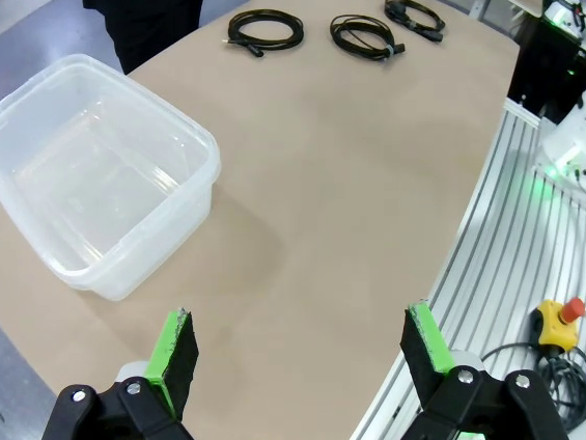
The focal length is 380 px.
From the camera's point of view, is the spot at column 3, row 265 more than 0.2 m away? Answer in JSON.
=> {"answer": true}
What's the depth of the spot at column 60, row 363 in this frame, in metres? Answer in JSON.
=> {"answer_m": 0.346}
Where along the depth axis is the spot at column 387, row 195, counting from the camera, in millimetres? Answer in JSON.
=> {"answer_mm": 506}
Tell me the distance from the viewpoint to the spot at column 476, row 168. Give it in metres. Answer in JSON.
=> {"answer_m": 0.556}
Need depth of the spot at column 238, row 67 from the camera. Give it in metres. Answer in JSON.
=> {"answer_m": 0.619}
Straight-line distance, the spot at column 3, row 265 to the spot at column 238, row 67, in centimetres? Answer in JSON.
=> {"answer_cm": 49.1}
